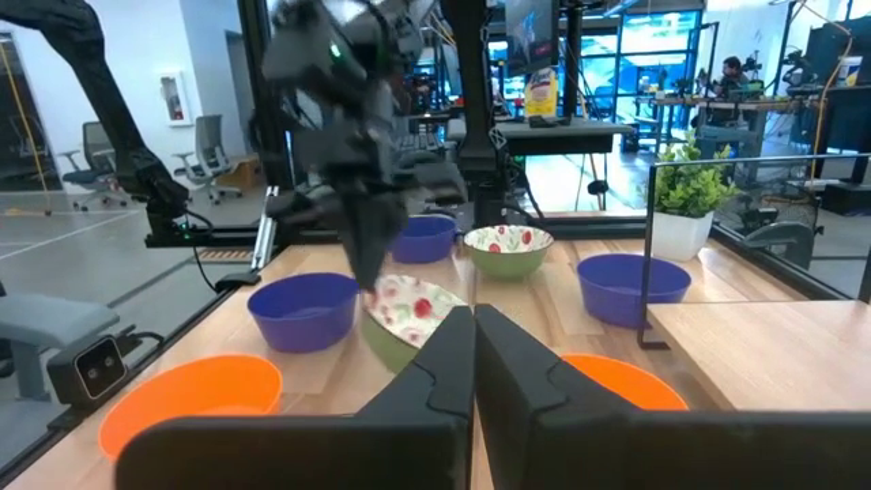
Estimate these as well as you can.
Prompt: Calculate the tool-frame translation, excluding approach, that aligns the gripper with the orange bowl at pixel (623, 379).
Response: Right: 13.1cm and down: 14.9cm.

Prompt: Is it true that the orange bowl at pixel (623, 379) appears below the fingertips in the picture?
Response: Yes.

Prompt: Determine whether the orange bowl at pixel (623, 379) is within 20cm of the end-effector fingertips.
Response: No.

